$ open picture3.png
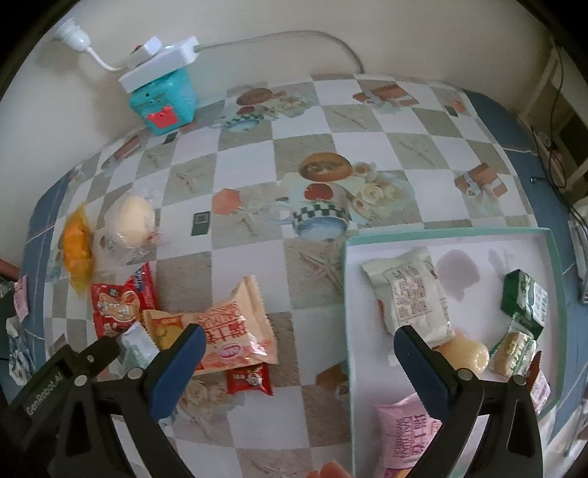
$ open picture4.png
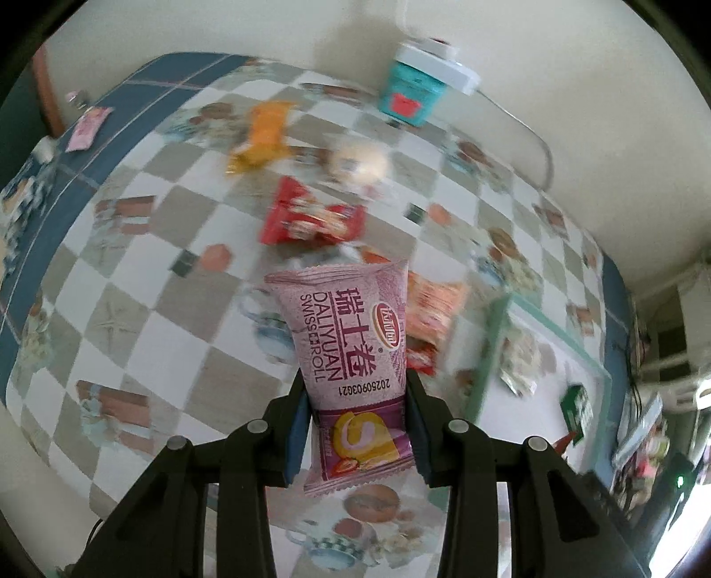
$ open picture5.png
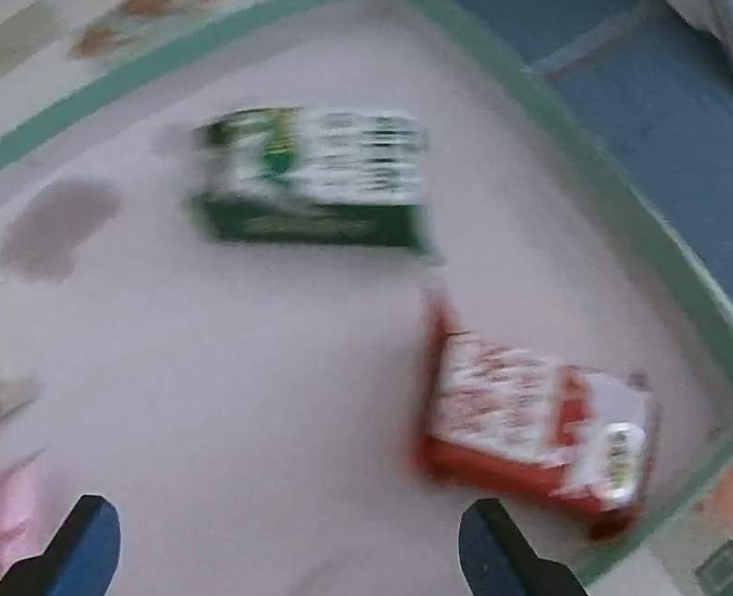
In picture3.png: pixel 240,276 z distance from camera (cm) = 19.0
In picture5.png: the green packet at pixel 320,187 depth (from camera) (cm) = 17.4
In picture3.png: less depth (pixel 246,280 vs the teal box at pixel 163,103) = pixel 246,280
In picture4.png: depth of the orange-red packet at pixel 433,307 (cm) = 22.5
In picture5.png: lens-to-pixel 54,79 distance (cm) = 23.5
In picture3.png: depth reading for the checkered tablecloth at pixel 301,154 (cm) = 22.4
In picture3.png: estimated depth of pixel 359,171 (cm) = 21.3
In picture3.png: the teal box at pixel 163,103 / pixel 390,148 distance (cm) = 29.6
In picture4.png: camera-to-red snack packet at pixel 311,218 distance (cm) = 21.4
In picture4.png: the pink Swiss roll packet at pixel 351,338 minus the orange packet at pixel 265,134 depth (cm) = -13.0
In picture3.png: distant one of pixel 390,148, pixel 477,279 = pixel 390,148
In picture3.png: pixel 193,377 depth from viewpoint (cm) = 16.6
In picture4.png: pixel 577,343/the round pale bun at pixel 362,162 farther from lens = pixel 577,343
